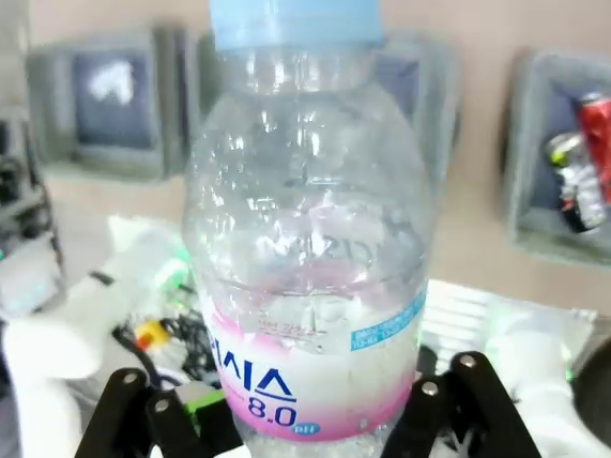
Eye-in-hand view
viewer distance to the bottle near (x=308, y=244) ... 3 inches
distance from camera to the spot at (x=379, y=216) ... 3 inches
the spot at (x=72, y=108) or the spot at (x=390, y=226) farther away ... the spot at (x=72, y=108)
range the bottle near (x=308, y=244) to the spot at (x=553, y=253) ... 16 inches
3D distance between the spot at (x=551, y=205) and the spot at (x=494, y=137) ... 4 inches
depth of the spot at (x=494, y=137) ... 17 inches
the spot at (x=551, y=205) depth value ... 17 inches
